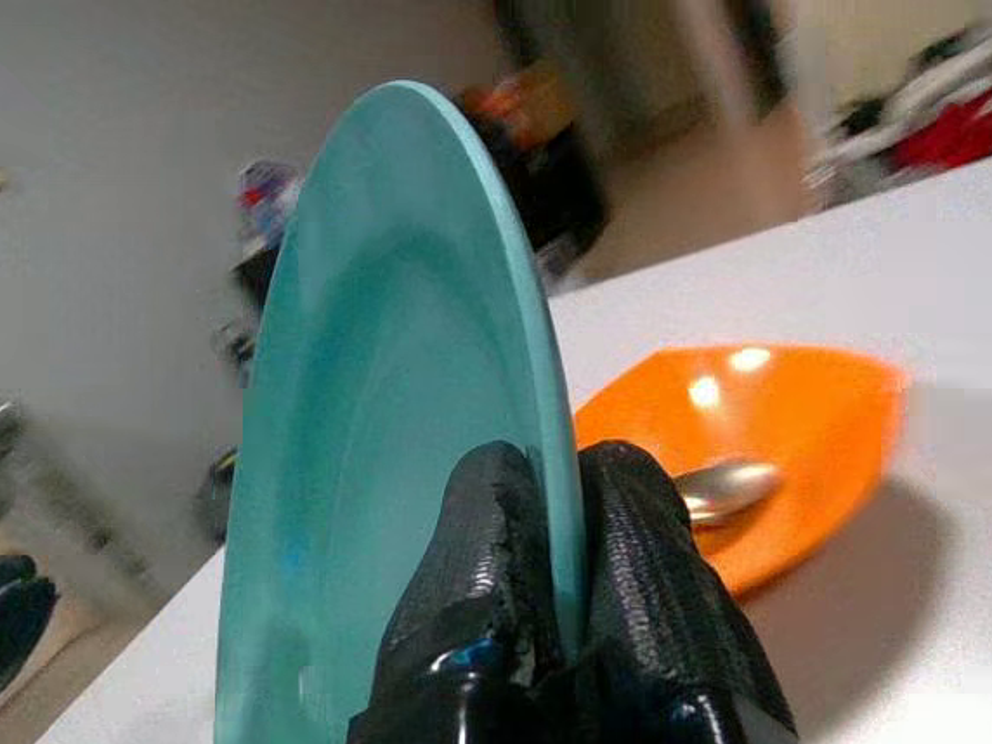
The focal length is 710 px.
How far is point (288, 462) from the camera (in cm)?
21.9
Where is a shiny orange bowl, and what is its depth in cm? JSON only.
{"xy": [753, 443], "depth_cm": 35.1}
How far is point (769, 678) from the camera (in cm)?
6.2
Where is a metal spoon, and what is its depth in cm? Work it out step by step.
Position in the image: (724, 486)
Edges: (722, 462), (739, 512)
Apparent size = √((739 - 722)² + (512 - 462)²) = 53 px
True size ≈ 2.4 cm
Distance = focal length × true size / apparent size = 710 × 2.4 / 53 = 32.2 cm
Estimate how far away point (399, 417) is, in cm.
17.2
